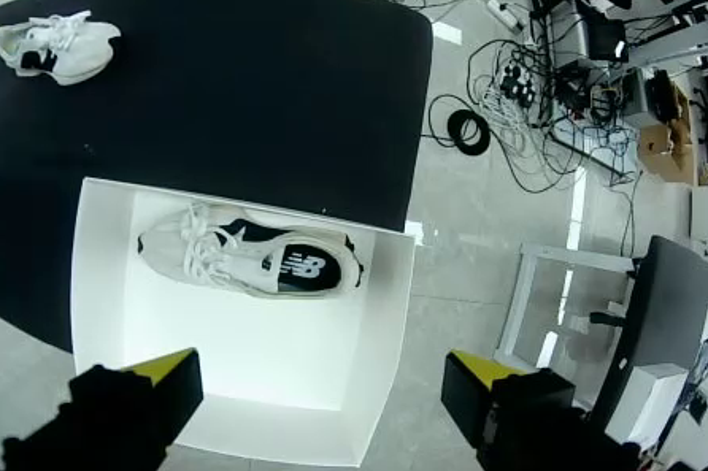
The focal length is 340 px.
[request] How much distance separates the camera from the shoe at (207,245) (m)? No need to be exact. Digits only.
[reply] 0.38
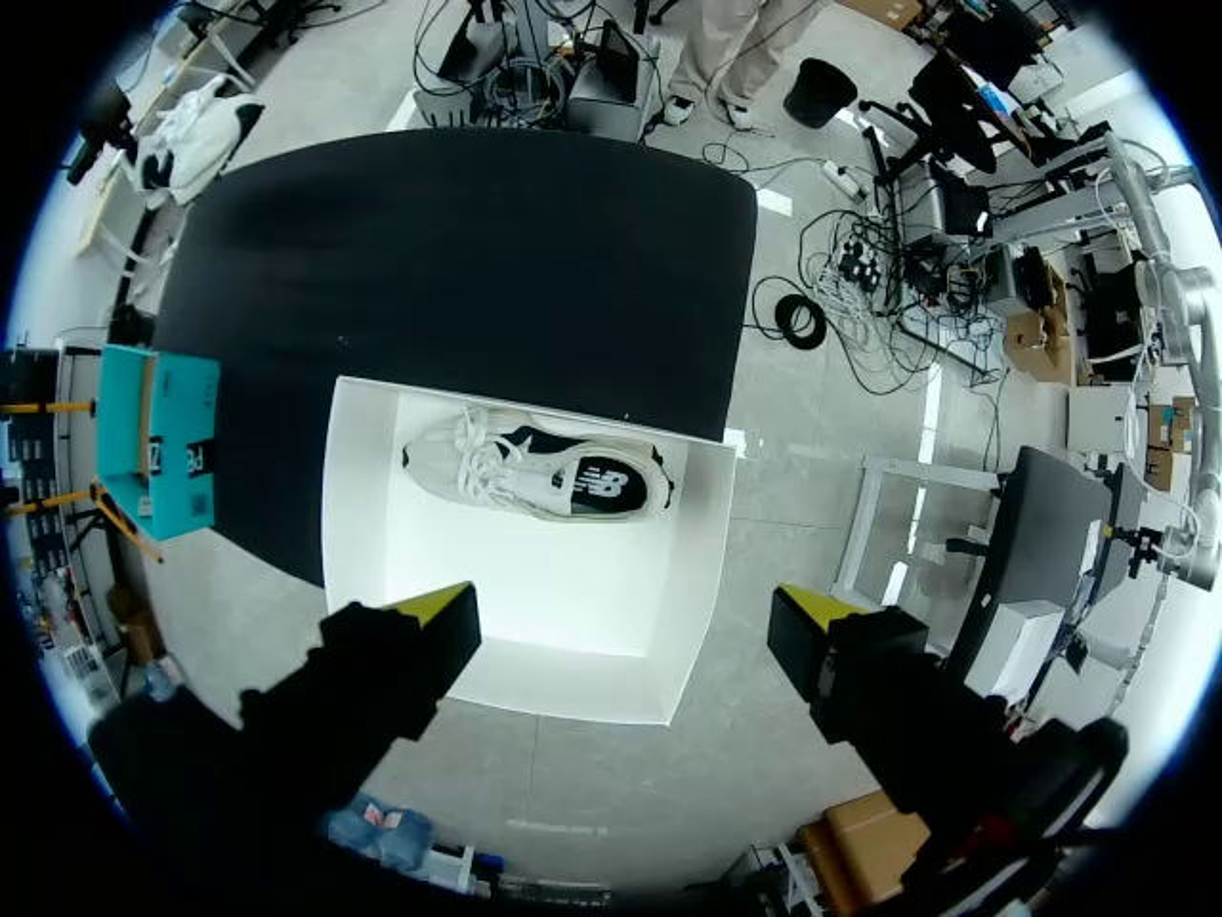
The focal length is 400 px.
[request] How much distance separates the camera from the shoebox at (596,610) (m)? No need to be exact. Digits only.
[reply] 0.48
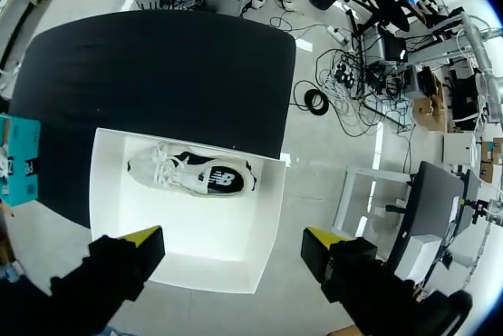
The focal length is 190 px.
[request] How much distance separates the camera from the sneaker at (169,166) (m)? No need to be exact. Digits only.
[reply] 0.38
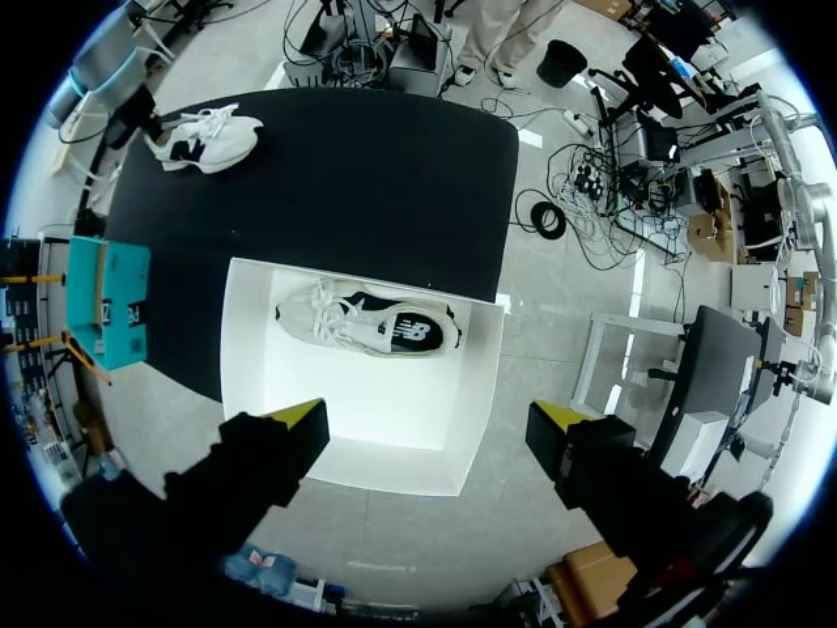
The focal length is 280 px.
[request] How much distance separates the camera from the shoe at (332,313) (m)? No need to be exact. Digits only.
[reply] 0.38
